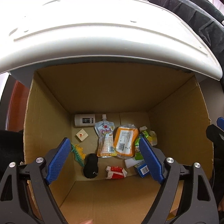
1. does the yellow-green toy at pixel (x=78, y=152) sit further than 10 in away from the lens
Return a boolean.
True
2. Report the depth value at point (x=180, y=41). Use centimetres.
About 15.9 cm.
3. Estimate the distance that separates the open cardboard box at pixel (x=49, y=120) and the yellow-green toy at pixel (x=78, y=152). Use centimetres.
About 21.1 cm.
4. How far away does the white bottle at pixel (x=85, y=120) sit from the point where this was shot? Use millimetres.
About 383 mm.
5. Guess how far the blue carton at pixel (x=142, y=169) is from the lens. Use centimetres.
About 34.7 cm.
